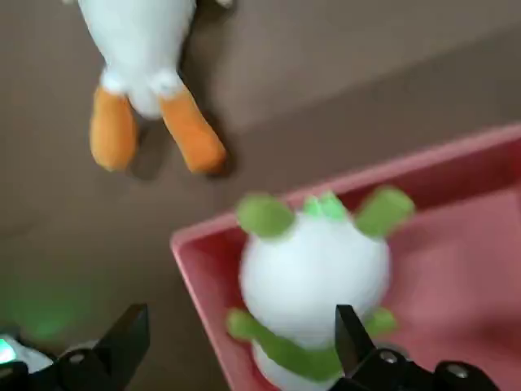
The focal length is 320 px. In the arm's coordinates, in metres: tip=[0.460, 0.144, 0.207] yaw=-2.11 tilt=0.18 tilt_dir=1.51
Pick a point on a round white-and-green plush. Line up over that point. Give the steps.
Round white-and-green plush: pixel (314, 276)
Spot straight below the gripper: (264, 257)
Offset right in the picture ≈ 0.035 m
Offset up in the picture ≈ -0.008 m
Picture right, in the arm's axes = (cos(yaw), sin(yaw)) = (cos(-2.11), sin(-2.11)) = (-0.513, -0.858)
Picture up, in the arm's axes = (-sin(yaw), cos(yaw)) = (0.858, -0.513)
Move = offset right · picture right + offset up · picture up = 0.035 · (-0.513, -0.858) + (-0.008) · (0.858, -0.513) = (-0.025, -0.026) m
Target = tip + move = (0.460, 0.144) + (-0.025, -0.026) = (0.435, 0.118) m
Length of the move = √((-0.025)² + (-0.026)²) = 0.036 m
Lined up before the move (within 0.02 m)? 0.036 ≥ 0.02, so no
